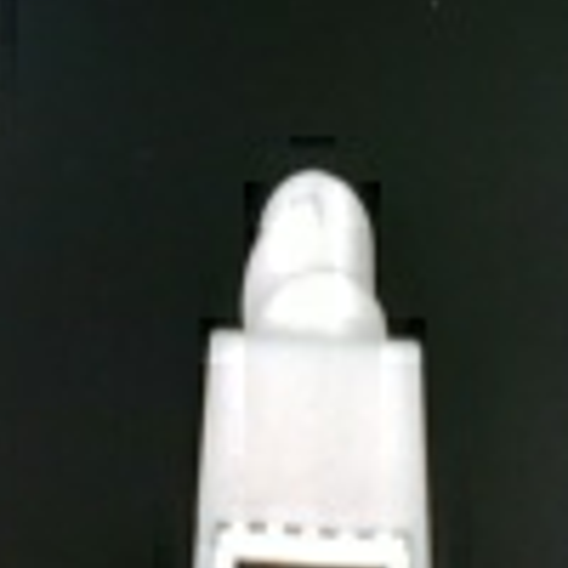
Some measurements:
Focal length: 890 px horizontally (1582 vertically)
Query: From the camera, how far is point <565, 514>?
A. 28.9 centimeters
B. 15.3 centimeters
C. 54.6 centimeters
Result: B
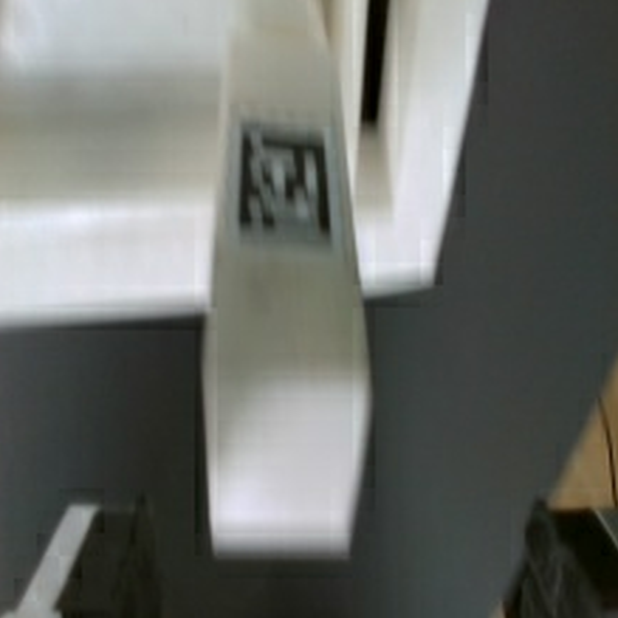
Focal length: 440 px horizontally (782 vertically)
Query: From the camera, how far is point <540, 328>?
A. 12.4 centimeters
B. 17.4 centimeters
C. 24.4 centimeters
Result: C
